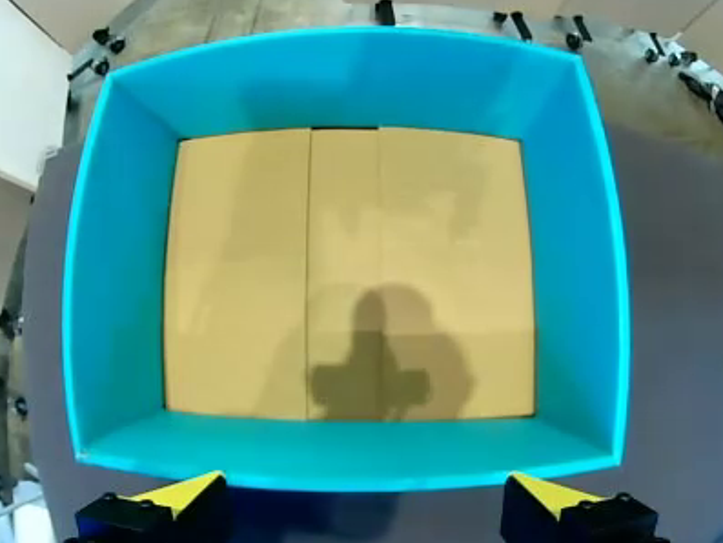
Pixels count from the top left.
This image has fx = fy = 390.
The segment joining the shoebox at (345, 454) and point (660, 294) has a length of fifteen inches.
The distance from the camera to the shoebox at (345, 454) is nine inches.
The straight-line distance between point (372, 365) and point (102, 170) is eleven inches.
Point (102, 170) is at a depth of ten inches.
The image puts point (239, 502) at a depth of twelve inches.
